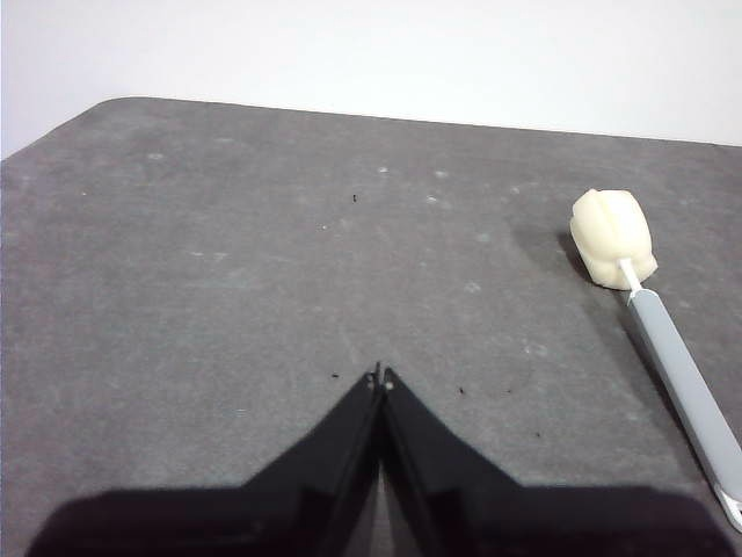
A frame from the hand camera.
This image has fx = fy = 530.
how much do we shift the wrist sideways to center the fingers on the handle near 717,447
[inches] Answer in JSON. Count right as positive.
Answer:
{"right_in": 6.7}
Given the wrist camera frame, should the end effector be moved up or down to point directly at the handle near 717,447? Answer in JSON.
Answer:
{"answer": "down"}
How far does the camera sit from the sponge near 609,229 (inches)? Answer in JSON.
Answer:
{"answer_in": 15.6}
